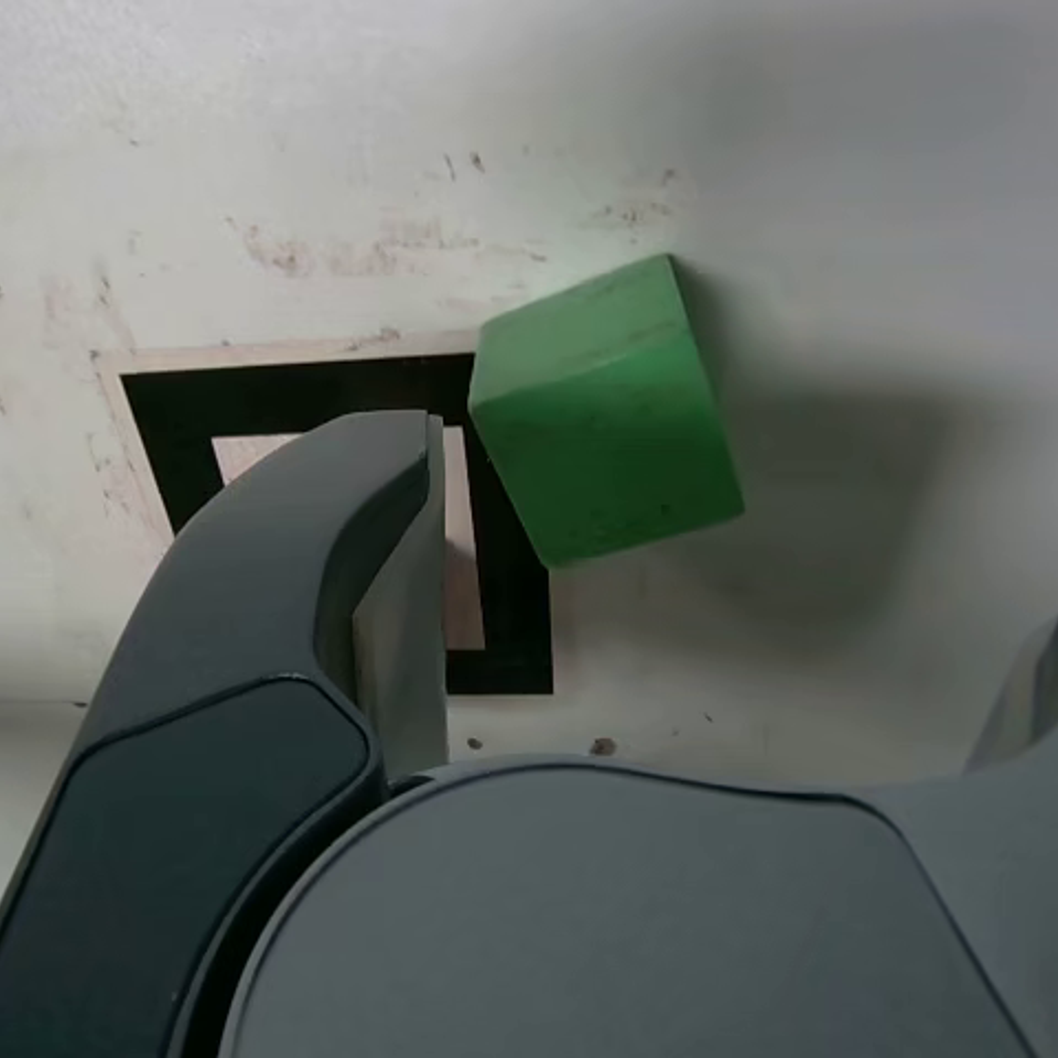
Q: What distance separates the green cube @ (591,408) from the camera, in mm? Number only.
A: 151
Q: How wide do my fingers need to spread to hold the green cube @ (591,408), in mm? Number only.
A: 40
